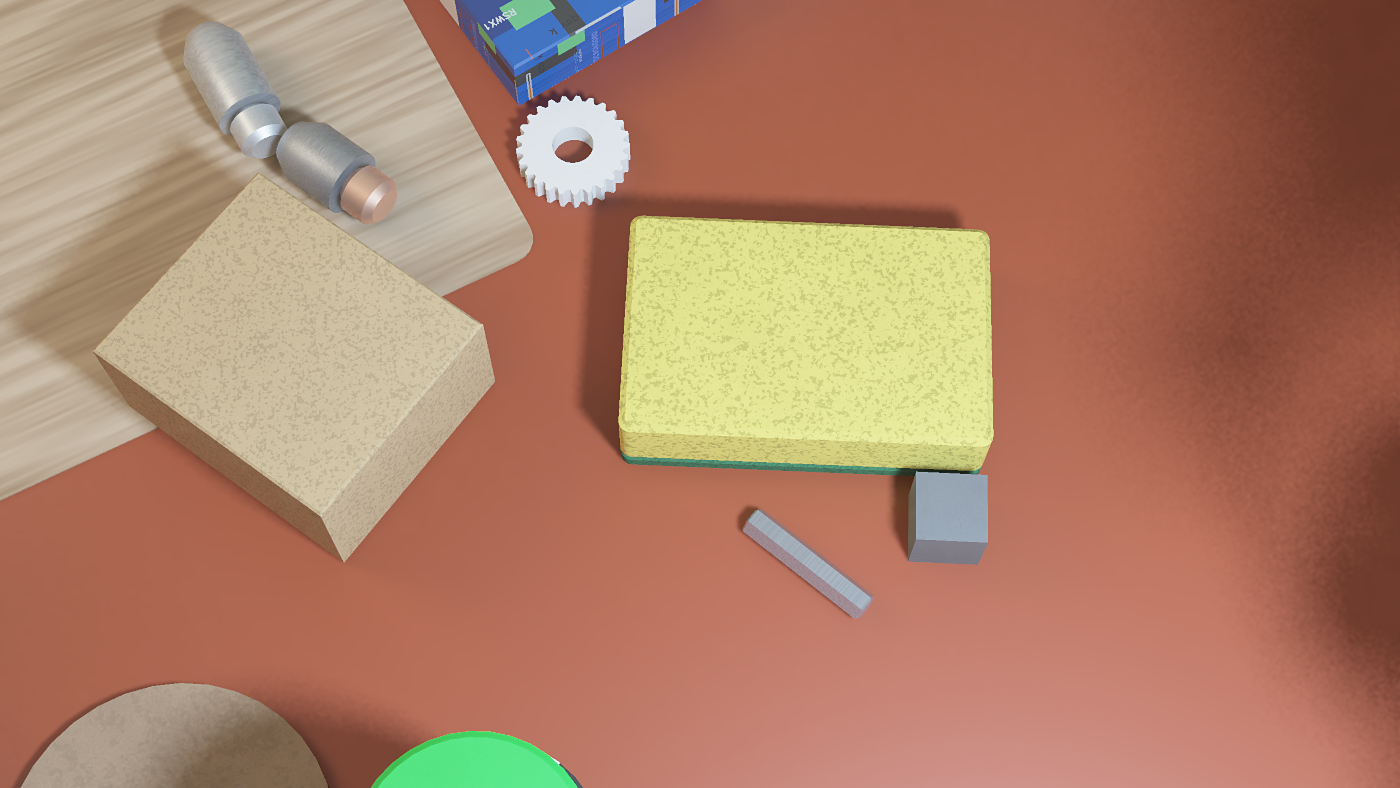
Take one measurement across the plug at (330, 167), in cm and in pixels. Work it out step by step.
True span ≈ 4.3 cm
Endpoints: (283, 134), (390, 210)
Span in pixels = √((390 − 283)² + (210 − 134)²) = 131 px
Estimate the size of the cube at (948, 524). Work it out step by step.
True span ≈ 2.8 cm
Endpoints: (948, 473), (948, 563)
Span in pixels = 563 − 473 = 90 px
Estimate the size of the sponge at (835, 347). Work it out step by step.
True span ≈ 11.4 cm
Endpoints: (623, 339), (991, 354)
Span in pixels = √((991 − 623)² + (354 − 339)²) = 368 px
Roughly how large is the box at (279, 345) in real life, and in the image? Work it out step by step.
True span ≈ 9.8 cm
Endpoints: (171, 267), (431, 456)
Span in pixels = √((431 − 171)² + (456 − 267)²) = 321 px
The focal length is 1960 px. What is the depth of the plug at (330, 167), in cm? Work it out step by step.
Depth = focal length × true span ÷ span in pixels = 1960 × 4.3 ÷ 131 = 64.3 cm
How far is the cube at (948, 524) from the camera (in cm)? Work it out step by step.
Depth = focal length × true span ÷ span in pixels = 1960 × 2.8 ÷ 90 = 61.0 cm
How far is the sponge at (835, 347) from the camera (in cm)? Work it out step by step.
Depth = focal length × true span ÷ span in pixels = 1960 × 11.4 ÷ 368 = 60.7 cm
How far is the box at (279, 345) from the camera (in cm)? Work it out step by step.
Depth = focal length × true span ÷ span in pixels = 1960 × 9.8 ÷ 321 = 59.8 cm
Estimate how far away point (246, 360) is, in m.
0.586
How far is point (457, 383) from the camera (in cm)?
60.3
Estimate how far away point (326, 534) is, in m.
0.587
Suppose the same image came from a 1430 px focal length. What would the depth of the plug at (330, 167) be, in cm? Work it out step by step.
Depth = focal length × true span ÷ span in pixels = 1430 × 4.3 ÷ 131 = 46.9 cm
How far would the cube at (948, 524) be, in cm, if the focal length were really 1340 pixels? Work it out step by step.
Depth = focal length × true span ÷ span in pixels = 1340 × 2.8 ÷ 90 = 41.7 cm
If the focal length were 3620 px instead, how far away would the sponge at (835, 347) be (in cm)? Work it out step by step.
Depth = focal length × true span ÷ span in pixels = 3620 × 11.4 ÷ 368 = 112.1 cm
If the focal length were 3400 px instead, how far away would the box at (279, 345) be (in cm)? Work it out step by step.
Depth = focal length × true span ÷ span in pixels = 3400 × 9.8 ÷ 321 = 103.8 cm
